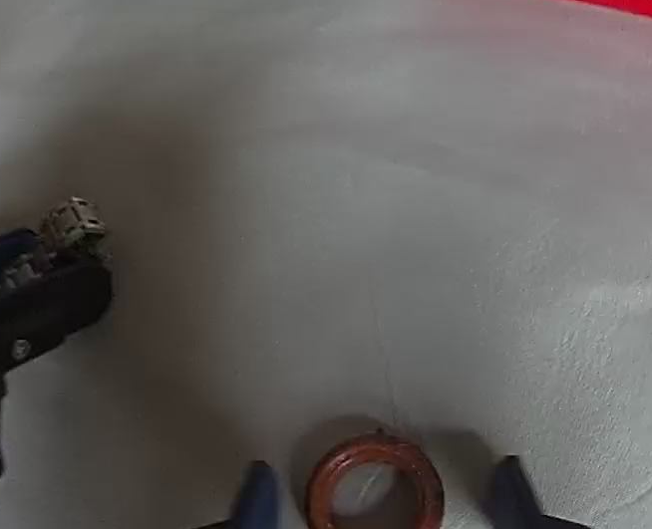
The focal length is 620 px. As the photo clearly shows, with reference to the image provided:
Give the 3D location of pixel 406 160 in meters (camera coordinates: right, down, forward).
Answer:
(0.021, -0.028, 0.164)

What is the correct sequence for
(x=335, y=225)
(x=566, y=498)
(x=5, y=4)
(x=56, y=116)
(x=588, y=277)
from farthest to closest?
(x=5, y=4), (x=56, y=116), (x=335, y=225), (x=588, y=277), (x=566, y=498)

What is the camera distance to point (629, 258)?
0.133 metres

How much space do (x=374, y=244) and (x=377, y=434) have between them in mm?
50

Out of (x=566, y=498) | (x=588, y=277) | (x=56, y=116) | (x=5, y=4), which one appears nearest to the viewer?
(x=566, y=498)

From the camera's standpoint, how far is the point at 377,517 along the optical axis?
0.121m

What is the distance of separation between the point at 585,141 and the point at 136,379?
13.5 centimetres

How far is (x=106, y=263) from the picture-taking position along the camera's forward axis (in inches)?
6.78

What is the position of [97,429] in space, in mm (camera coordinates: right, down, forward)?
(-62, 43, 153)

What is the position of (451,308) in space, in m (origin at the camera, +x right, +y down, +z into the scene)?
(0.029, 0.010, 0.140)

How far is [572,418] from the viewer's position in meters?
0.120

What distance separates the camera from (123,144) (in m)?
0.203

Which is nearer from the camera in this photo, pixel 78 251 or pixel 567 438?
pixel 567 438

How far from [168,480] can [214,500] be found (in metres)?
0.014

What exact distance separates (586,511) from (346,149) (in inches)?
4.47

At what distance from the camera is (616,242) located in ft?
0.445

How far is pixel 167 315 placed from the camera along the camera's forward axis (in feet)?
0.534

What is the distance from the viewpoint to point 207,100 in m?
0.200

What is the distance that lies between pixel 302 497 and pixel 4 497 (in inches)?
3.68

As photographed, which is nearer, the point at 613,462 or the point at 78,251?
the point at 613,462

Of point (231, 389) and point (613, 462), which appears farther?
point (231, 389)

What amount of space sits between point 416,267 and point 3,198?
0.163m

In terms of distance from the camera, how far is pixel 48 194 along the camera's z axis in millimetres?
204
